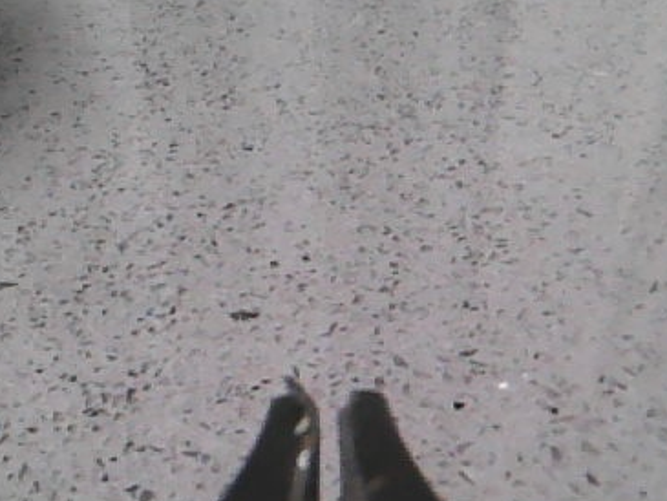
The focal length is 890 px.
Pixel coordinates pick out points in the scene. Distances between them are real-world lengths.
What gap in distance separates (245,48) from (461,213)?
0.11 metres

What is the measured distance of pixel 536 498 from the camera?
6.12 inches

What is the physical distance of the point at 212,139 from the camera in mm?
244

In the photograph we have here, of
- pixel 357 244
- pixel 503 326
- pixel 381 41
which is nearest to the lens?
pixel 503 326

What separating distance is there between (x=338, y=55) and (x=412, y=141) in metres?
0.06

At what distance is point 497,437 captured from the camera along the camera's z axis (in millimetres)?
165

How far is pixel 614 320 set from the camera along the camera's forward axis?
18.8cm

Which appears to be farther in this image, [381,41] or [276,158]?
[381,41]

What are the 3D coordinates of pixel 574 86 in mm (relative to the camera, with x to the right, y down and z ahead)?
(71, -48, 264)

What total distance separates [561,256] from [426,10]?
0.437 ft

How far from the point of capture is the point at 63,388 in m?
0.17

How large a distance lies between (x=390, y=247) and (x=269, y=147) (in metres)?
0.05

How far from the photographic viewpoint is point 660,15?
299 mm

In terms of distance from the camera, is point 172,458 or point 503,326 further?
point 503,326

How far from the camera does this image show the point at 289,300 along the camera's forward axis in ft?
0.64

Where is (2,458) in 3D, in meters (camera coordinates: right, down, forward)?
(-0.059, 0.037, 0.162)

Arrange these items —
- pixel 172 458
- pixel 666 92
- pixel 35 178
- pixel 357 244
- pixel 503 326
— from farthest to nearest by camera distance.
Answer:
pixel 666 92, pixel 35 178, pixel 357 244, pixel 503 326, pixel 172 458

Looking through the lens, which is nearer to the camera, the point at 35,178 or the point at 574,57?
the point at 35,178

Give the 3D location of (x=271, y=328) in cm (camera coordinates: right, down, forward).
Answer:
(-1.3, 1.6, 18.7)

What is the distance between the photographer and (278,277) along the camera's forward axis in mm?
200

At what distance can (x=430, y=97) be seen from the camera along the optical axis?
0.26 metres

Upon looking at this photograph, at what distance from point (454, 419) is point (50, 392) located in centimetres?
7.8

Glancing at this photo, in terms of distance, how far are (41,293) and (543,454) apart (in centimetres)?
11.0
